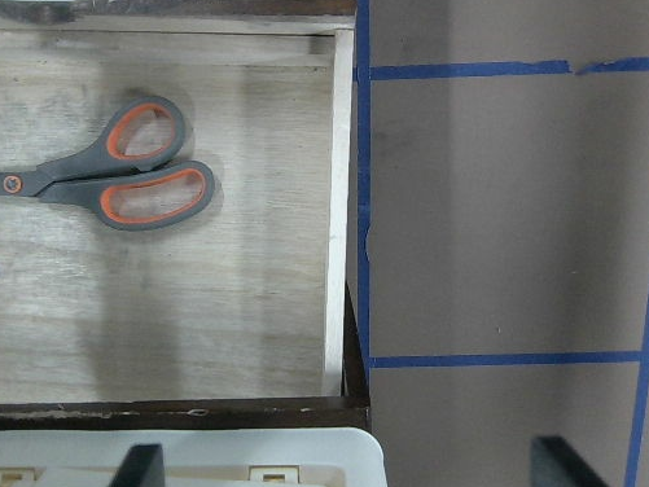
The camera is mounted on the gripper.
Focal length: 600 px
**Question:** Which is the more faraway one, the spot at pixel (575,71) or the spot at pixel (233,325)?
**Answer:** The spot at pixel (575,71)

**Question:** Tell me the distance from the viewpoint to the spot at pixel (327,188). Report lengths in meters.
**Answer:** 0.363 m

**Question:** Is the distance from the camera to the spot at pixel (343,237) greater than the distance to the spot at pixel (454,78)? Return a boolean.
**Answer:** False

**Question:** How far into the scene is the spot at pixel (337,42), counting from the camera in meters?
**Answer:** 0.311 m

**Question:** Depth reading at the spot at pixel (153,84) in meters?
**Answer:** 0.344 m

